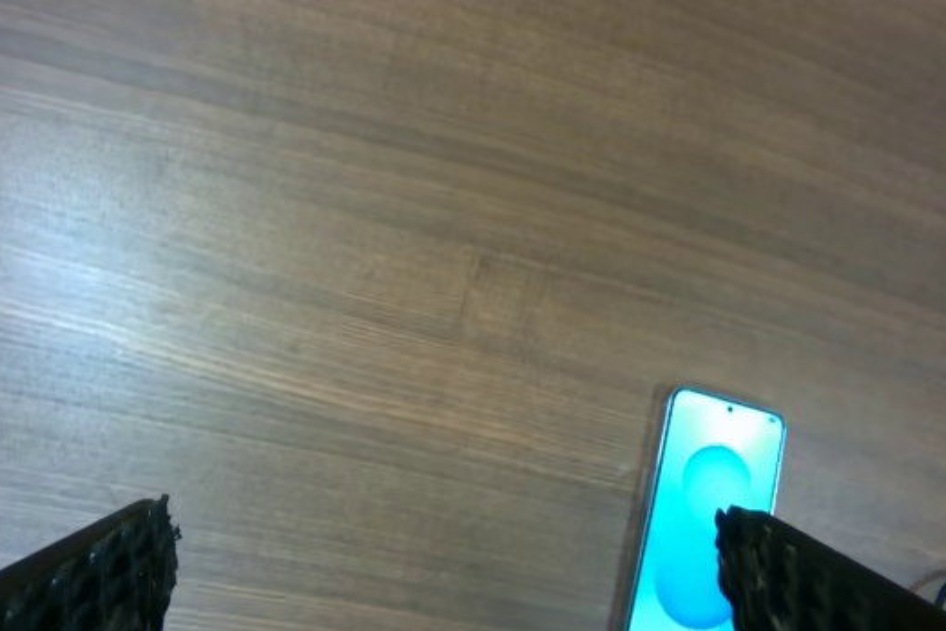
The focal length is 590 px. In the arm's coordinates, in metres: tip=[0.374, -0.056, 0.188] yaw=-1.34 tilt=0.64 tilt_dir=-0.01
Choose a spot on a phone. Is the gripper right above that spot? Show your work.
Phone: at (704, 526)
Where the gripper would land: (385, 462)
Offset right in the image ≈ 0.170 m
Offset up in the image ≈ -0.035 m
Image right, in the arm's axes = (cos(yaw), sin(yaw)) = (cos(-1.34), sin(-1.34)) = (0.229, -0.973)
Image up, in the arm's axes = (-sin(yaw), cos(yaw)) = (0.973, 0.229)
Move = offset right × image right + offset up × image up = 0.170 × (0.229, -0.973) + (-0.035) × (0.973, 0.229) = (0.005, -0.173) m
Target = tip + move = (0.374, -0.056) + (0.005, -0.173) = (0.379, -0.229) m
Distance to move = √(0.005² + (-0.173)²) = 0.173 m
Lined up (within 0.02 m)? 0.173 ≥ 0.02, so no
